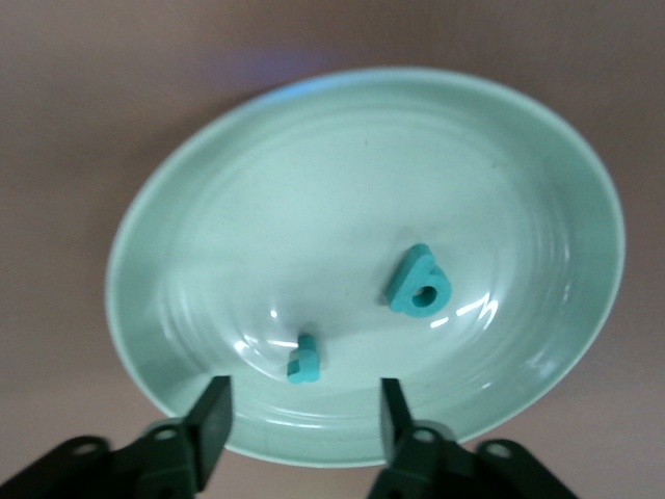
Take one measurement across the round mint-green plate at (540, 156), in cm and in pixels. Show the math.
True size ~ 18.5 cm
Edge pixels: (112, 334), (618, 199)
Size in pixels = sqrt((618 - 112)**2 + (334 - 199)**2) = 524 px
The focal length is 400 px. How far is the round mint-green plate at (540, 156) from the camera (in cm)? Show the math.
Distance from the camera = focal length * true size / size in pixels = 400 * 18.5 / 524 = 14.1 cm
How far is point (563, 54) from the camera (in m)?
0.13
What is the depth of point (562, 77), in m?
0.14
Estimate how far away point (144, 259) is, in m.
0.14
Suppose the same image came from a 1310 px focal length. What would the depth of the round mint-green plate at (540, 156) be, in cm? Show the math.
Distance from the camera = focal length * true size / size in pixels = 1310 * 18.5 / 524 = 46.2 cm
